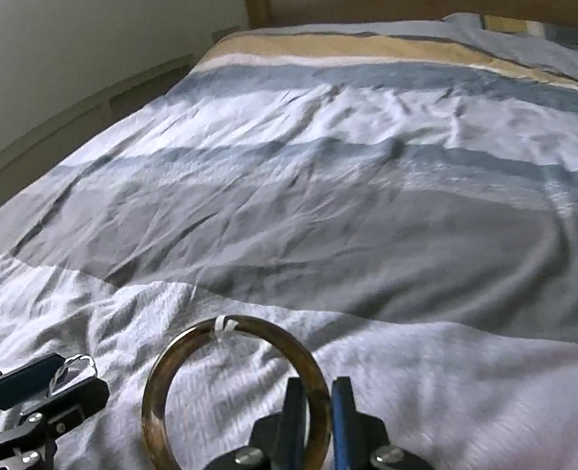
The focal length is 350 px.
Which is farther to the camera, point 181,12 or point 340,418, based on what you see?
point 181,12

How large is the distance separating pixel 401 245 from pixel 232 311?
124 millimetres

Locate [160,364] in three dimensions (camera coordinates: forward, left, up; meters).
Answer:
(0.120, 0.049, -0.047)

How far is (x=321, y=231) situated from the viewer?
26.6 cm

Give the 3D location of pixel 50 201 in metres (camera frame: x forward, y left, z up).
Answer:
(0.490, 0.399, 0.074)

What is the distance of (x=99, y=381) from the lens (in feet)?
0.489

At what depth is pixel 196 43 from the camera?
5.815ft

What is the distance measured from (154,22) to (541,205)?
193.7 centimetres

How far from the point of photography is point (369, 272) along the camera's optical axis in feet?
0.723

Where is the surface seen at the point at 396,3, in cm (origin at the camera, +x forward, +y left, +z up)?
(121.4, -41.8, 101.5)

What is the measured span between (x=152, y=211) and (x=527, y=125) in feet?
1.735

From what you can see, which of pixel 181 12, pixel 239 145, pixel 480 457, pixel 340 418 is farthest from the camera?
pixel 181 12

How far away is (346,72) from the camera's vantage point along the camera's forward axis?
828 millimetres

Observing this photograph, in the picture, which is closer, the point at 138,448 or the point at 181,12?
the point at 138,448

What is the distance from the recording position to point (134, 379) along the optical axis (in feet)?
0.606

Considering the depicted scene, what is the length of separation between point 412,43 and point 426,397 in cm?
116.2

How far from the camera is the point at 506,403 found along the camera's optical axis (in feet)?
0.431

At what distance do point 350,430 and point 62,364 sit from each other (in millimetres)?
180

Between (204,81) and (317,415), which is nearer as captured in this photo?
(317,415)

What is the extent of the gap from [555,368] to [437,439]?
8.1 cm

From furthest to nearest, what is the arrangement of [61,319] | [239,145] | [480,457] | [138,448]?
[239,145]
[61,319]
[138,448]
[480,457]

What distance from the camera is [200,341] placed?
0.408ft

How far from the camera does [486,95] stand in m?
0.577
